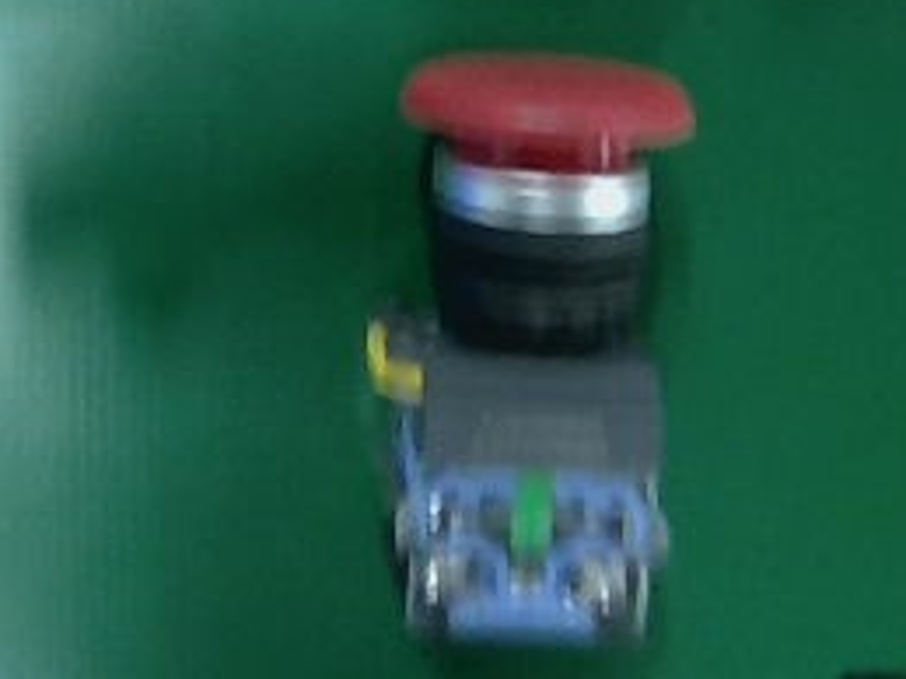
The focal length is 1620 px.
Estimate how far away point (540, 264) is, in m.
0.235
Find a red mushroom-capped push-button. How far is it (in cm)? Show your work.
Location: (505, 110)
Edges: (403, 104), (693, 121)
Span in the image = √((693 - 403)² + (121 - 104)²) = 290 px
True span ≈ 4.3 cm
Depth = focal length · true span / span in the image = 1620 · 4.3 / 290 = 24.0 cm
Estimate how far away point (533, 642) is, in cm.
25.7
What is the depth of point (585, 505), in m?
0.234
